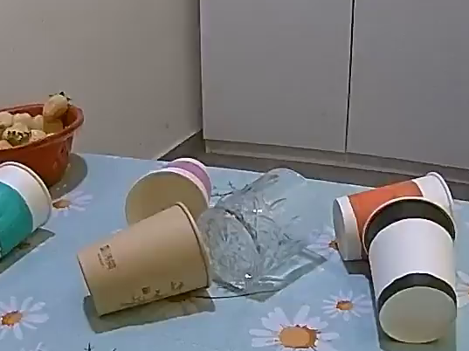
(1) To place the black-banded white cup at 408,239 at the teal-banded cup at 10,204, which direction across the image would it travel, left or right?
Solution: Left
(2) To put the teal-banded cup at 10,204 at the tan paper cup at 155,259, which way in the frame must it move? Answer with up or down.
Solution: Down
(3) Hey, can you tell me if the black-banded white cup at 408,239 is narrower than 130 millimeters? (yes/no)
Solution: Yes
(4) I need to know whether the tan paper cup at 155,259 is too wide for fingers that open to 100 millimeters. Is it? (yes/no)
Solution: No
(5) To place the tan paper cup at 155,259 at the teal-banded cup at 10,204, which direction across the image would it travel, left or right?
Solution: Left
